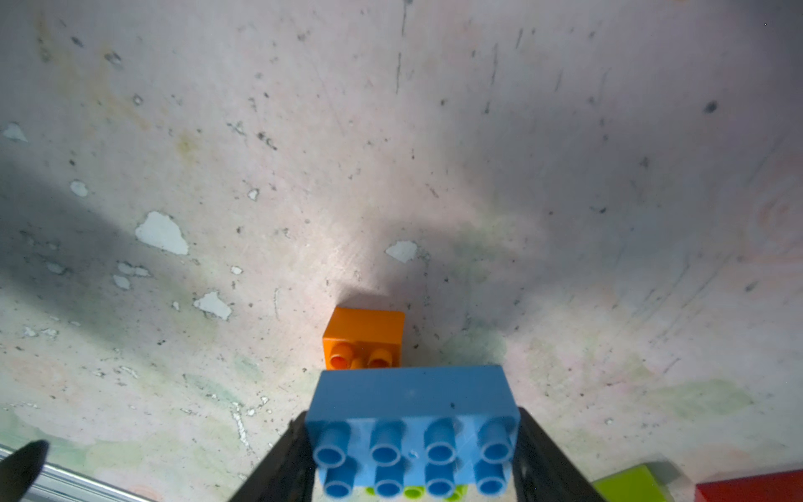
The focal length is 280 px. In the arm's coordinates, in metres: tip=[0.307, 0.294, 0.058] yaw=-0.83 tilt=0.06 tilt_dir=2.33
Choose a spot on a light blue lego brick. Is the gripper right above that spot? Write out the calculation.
Light blue lego brick: at (413, 400)
Where the gripper would land: (407, 420)
Error right in the image: about 0.002 m
Error up in the image: about 0.016 m
Image right, in the arm's axes = (cos(yaw), sin(yaw)) = (cos(-0.83), sin(-0.83)) = (0.675, -0.738)
Image up, in the arm's axes = (-sin(yaw), cos(yaw)) = (0.738, 0.675)
Move = error right * image right + error up * image up = 0.002 * (0.675, -0.738) + 0.016 * (0.738, 0.675) = (0.013, 0.009) m
Target = tip + move = (0.307, 0.294) + (0.013, 0.009) = (0.320, 0.303) m
Length of the move = sqrt(0.013^2 + 0.009^2) = 0.016 m
Lined up (within 0.02 m)? 0.016 < 0.02, so yes
